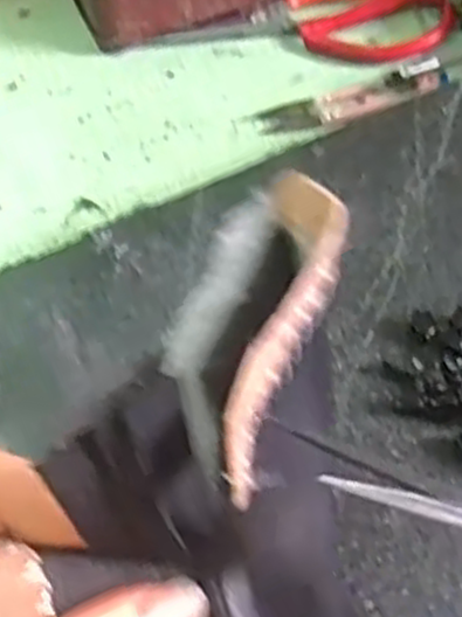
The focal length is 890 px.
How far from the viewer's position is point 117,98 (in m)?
0.523

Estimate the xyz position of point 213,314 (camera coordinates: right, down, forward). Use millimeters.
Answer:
(-4, 2, 201)

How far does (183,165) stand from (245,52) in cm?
9.0

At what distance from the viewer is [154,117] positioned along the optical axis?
1.692 ft

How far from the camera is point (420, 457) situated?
373mm

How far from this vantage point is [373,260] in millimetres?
426

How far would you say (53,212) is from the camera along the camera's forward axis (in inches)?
19.05

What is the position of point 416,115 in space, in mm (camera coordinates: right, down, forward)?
(97, -101, 476)

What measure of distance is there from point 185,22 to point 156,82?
4.3cm

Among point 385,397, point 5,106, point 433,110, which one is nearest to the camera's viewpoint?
point 385,397

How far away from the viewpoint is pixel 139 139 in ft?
1.667

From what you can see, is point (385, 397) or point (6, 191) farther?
point (6, 191)

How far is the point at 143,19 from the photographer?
1.747 feet

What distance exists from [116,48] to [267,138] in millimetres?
115

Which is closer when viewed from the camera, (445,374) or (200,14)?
(445,374)

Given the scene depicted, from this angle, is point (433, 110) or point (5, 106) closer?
point (433, 110)

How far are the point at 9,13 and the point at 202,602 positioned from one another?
1.570 ft

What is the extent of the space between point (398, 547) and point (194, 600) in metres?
0.188

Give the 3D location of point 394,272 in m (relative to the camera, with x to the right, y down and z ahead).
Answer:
(0.077, -0.016, 0.422)

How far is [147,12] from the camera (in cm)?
53.2

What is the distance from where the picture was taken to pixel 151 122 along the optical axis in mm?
513

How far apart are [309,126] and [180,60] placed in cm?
9.3

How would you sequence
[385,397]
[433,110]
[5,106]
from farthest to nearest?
[5,106], [433,110], [385,397]
